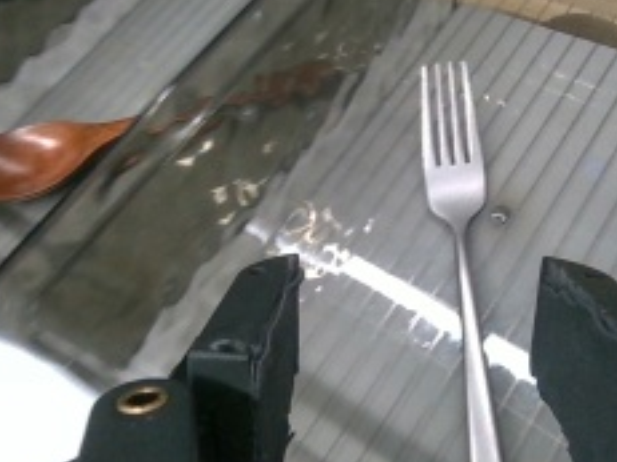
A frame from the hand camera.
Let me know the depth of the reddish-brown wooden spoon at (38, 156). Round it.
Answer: 11 in
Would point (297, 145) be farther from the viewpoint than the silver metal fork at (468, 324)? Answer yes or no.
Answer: yes
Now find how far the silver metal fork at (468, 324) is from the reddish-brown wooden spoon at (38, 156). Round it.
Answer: 8 in
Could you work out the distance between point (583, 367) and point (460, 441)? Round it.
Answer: 5 in
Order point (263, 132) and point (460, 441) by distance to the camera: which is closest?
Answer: point (460, 441)
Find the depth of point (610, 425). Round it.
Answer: 3 in
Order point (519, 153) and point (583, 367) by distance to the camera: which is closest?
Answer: point (583, 367)
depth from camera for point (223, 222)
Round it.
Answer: 9 in
